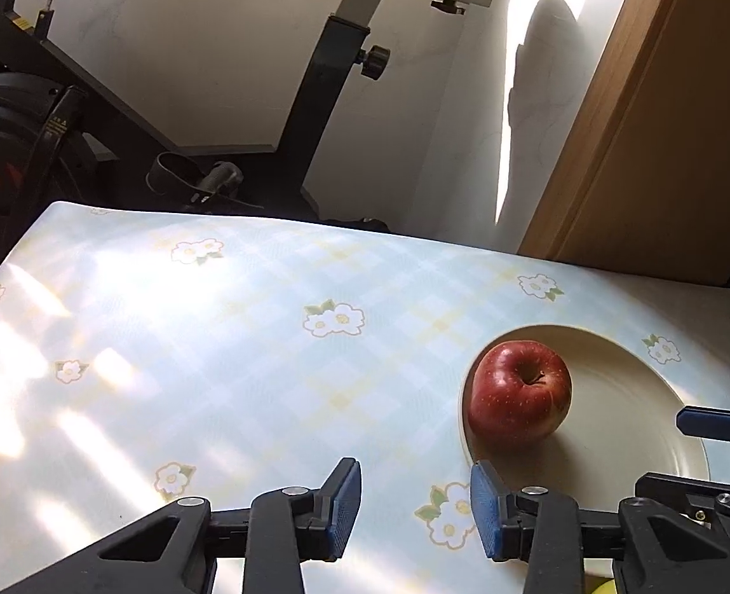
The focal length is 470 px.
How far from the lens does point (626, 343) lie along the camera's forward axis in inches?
14.98

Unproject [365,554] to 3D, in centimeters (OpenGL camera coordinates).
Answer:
(-0.2, -13.2, -22.0)

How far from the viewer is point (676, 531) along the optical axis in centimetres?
7.0

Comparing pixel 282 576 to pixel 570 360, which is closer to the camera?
pixel 282 576

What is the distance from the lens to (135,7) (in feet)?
2.435

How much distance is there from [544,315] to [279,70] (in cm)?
76.2

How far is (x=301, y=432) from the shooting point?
0.270 meters

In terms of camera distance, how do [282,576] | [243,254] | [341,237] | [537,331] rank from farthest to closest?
1. [341,237]
2. [243,254]
3. [537,331]
4. [282,576]

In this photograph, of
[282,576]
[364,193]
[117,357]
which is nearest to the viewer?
[282,576]

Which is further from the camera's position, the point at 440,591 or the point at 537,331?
the point at 537,331

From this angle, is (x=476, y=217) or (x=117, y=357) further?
(x=476, y=217)

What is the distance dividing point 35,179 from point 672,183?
0.893 meters

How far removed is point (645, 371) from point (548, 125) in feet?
1.070

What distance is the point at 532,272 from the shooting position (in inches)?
17.20

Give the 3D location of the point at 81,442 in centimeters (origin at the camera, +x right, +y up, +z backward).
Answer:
(-17.3, -7.9, -23.8)

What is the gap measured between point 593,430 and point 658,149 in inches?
11.79

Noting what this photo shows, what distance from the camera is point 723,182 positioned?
0.419 metres

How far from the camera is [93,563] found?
0.205 feet

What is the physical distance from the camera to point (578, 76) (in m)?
0.445

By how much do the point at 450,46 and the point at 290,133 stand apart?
1.395 feet

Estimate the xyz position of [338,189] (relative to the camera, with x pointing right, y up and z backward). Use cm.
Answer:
(-6.2, 24.9, -107.8)

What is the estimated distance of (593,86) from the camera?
41.2cm

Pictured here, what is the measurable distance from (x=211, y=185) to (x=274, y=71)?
0.451 meters
